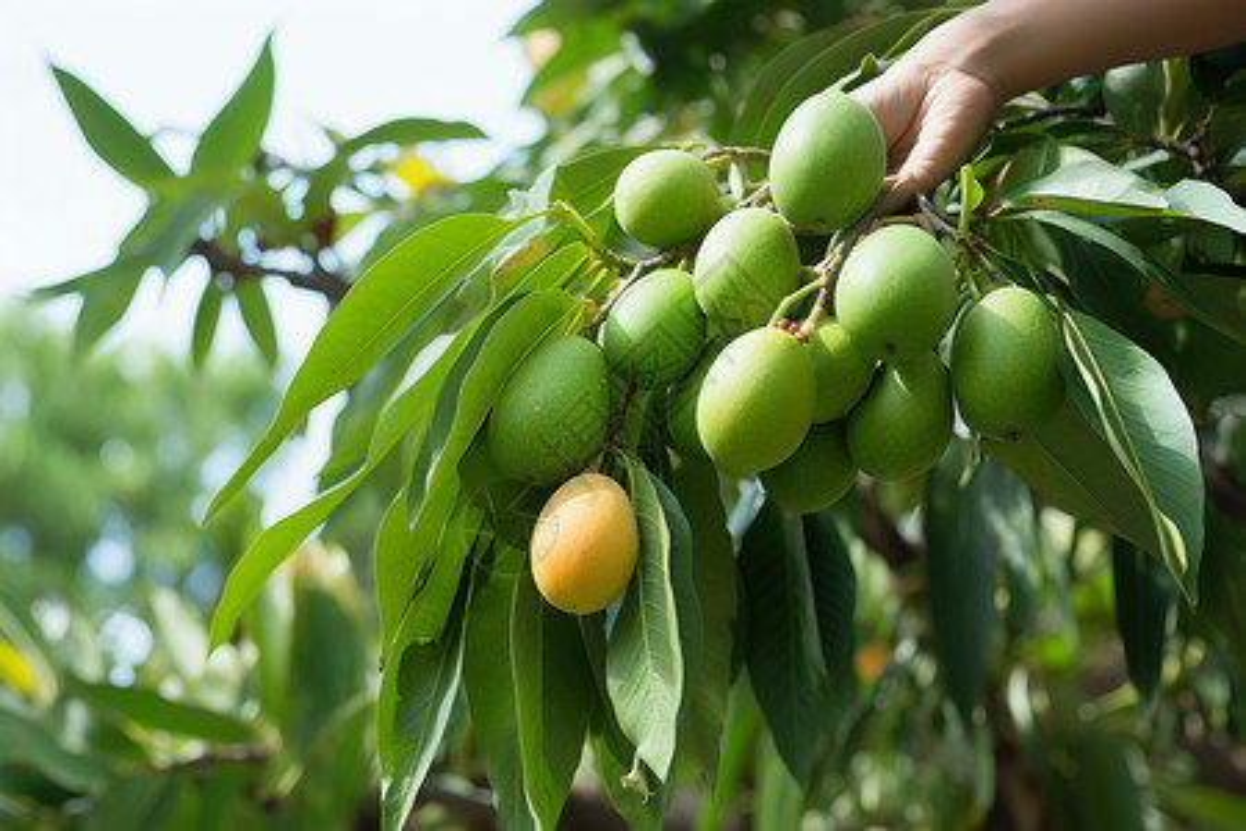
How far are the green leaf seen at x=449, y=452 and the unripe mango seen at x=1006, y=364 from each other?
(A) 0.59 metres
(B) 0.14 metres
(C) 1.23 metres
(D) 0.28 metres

D

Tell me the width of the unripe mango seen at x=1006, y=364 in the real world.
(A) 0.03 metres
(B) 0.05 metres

B

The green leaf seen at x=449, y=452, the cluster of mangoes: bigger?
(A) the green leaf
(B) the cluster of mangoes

B

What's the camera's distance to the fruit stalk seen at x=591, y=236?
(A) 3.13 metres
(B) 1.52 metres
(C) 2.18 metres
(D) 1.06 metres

D

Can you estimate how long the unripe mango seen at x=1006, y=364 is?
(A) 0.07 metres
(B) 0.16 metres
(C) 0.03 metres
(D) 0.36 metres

A

